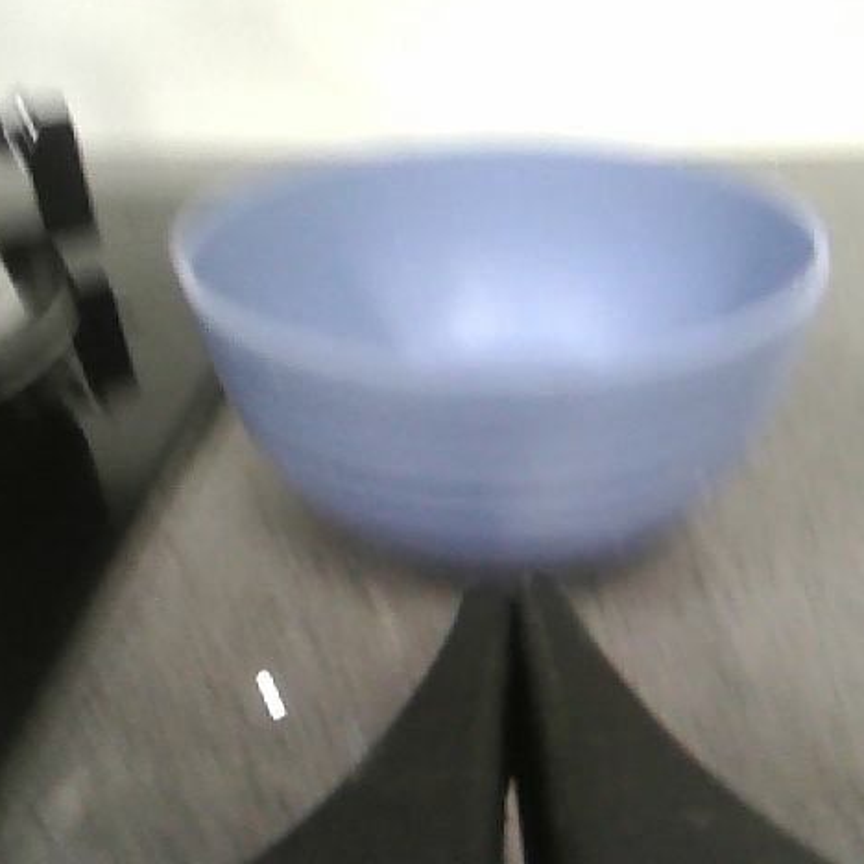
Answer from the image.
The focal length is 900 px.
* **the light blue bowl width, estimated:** 12 centimeters
